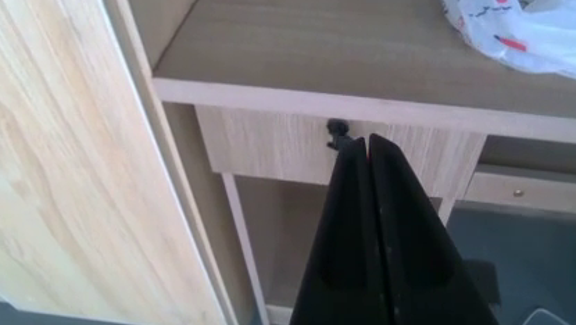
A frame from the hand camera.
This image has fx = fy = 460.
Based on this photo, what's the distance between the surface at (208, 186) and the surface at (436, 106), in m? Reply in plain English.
approx 0.334 metres
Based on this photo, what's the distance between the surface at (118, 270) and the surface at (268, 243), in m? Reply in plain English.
approx 0.280 metres
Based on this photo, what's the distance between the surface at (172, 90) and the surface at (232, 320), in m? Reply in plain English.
approx 0.613 metres
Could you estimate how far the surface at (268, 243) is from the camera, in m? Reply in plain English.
Approximately 0.912 metres.
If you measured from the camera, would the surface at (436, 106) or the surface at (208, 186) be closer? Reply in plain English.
I'd say the surface at (436, 106).
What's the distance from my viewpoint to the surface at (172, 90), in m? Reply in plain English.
The surface at (172, 90) sits about 0.456 metres away.
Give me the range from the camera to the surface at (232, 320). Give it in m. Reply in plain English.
0.927 metres, roughly.
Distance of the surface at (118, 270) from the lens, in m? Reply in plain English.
0.775 metres, roughly.
